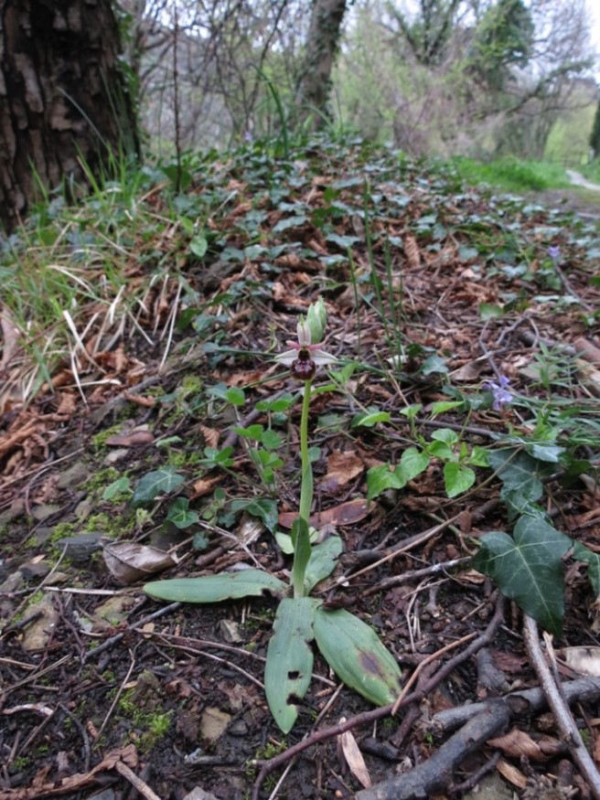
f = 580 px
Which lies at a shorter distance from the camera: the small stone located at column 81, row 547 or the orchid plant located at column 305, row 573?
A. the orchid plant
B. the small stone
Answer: A.
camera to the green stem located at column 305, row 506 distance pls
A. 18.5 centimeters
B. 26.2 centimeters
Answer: B.
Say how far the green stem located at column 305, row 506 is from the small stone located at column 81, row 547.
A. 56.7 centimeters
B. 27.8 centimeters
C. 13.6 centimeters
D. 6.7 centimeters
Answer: C.
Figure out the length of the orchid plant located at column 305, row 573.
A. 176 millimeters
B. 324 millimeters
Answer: A.
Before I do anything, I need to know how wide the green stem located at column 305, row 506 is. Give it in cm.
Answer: 0.4 centimeters.
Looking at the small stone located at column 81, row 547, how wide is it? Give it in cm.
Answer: 1.7 centimeters.
